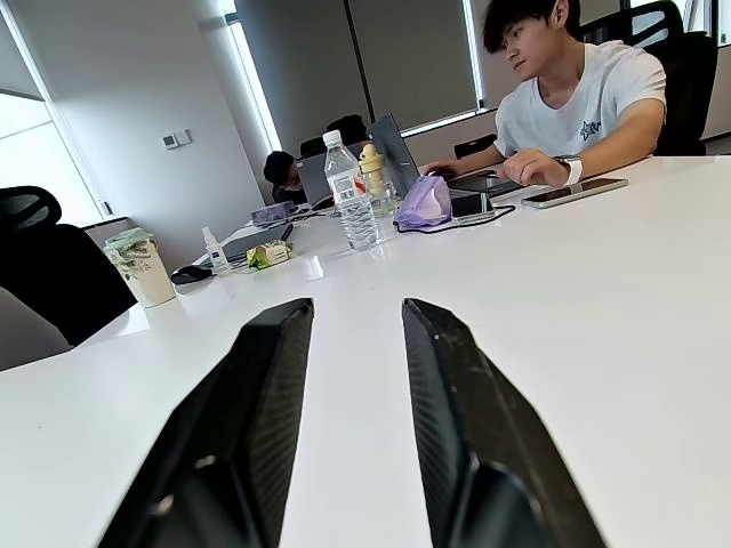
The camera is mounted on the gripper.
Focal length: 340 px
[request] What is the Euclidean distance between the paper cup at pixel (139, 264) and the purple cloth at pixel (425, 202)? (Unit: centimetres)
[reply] 58.7
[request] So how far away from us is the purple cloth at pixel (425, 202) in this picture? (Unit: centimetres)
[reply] 70.6
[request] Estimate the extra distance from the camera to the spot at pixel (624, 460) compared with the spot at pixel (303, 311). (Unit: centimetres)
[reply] 8.8
